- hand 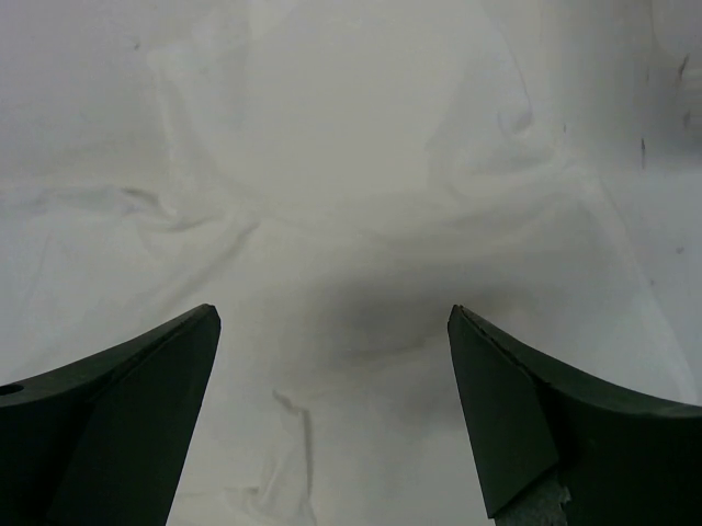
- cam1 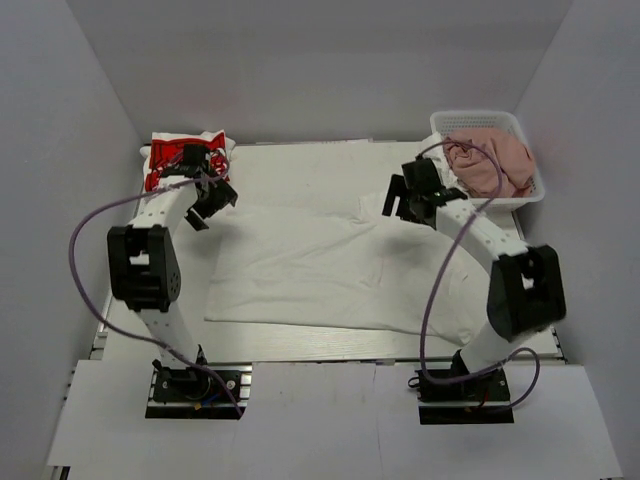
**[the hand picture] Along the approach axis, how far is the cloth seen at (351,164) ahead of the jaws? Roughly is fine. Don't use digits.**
Eleven centimetres.

